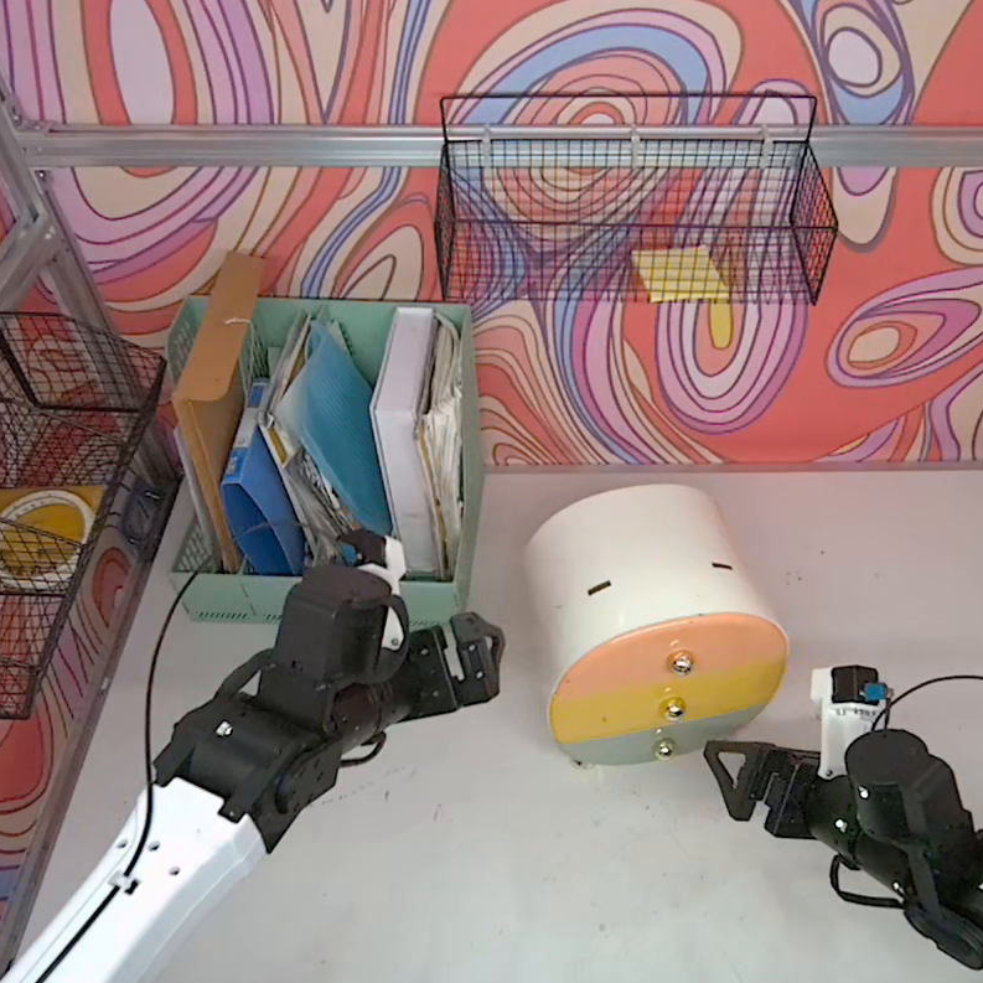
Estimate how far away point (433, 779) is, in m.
0.946
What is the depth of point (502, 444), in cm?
124.4
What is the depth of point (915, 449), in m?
1.253
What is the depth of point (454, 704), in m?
0.662
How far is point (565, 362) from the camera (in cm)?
114.2
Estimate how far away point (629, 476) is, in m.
1.254
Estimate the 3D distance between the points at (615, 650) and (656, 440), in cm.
52.7
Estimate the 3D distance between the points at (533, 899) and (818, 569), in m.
0.533
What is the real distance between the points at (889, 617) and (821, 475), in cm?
25.1
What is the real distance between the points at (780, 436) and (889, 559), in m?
0.221
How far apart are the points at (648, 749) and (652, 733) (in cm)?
1.7
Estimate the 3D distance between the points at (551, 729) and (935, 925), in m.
0.367
